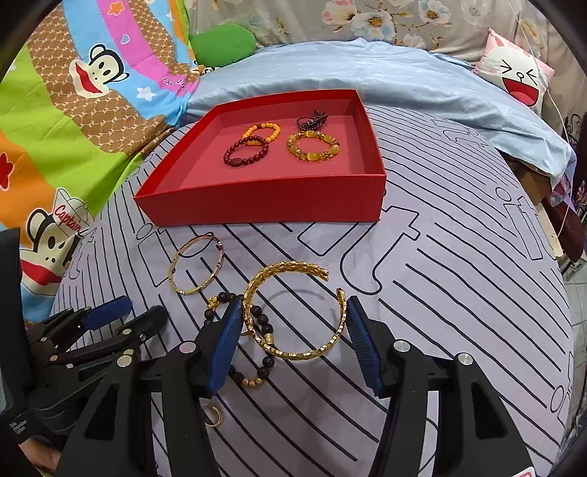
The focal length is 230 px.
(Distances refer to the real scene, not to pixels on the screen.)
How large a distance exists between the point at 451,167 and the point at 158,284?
35.0 centimetres

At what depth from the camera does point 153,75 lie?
1.434 ft

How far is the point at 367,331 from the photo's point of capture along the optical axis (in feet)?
0.29

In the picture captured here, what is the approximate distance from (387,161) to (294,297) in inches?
7.44

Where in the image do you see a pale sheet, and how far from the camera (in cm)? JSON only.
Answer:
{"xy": [459, 279], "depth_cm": 14.5}

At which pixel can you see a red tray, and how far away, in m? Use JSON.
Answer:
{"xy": [264, 209], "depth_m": 0.190}

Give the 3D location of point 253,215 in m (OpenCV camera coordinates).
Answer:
(-0.036, -0.028, 0.198)

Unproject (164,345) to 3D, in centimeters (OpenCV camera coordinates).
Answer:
(-10.8, 8.2, 15.4)

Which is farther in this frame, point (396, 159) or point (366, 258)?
point (396, 159)

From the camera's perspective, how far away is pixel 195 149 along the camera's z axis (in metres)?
0.29

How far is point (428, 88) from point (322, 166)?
1.267ft

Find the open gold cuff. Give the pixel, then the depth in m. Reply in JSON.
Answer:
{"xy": [294, 312], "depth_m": 0.157}

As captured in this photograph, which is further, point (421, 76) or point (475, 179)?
point (421, 76)

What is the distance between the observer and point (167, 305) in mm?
175

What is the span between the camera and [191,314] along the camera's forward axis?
0.17m

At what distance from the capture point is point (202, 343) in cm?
8.0

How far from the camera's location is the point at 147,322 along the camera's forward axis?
0.14 m

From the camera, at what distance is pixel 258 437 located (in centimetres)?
10.8

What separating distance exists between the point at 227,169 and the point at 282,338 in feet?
0.72

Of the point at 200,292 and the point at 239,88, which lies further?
the point at 239,88
